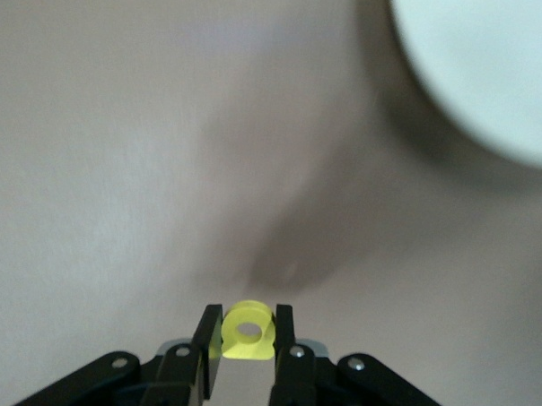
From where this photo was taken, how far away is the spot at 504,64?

6.9 inches

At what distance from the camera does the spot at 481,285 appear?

8.0 inches

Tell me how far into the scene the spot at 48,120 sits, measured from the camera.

6.9 inches

